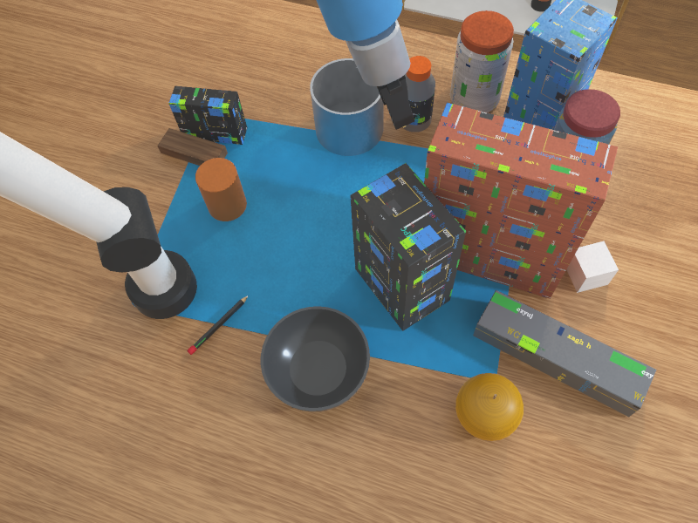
Give me the range from the camera to the cube at (591, 267). Use mm. Digits only. Answer: 730
which is nearer, the spot at (513, 59) or the jar at (482, 60) Answer: jar at (482, 60)
What's the depth to the box at (557, 60), in mm? Digits only. Answer: 692
distance camera the block at (190, 147)
Use mm. Digits only. Answer: 855
The spot at (214, 65) and the spot at (507, 433): which one is nearer to the camera? Answer: spot at (507, 433)
depth from camera for the spot at (359, 65)
Use mm. Digits only. Answer: 569
